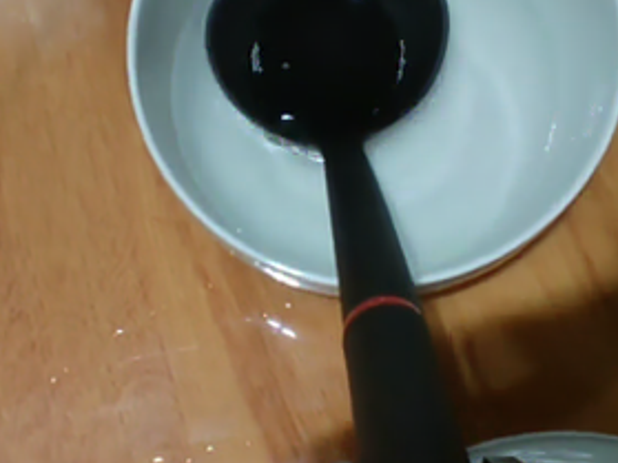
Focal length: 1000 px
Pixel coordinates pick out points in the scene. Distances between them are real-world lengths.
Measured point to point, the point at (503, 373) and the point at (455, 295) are 3.7 cm apart.
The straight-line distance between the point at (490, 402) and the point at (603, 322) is 5.8 cm.
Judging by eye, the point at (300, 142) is 39.9 cm from the camera.
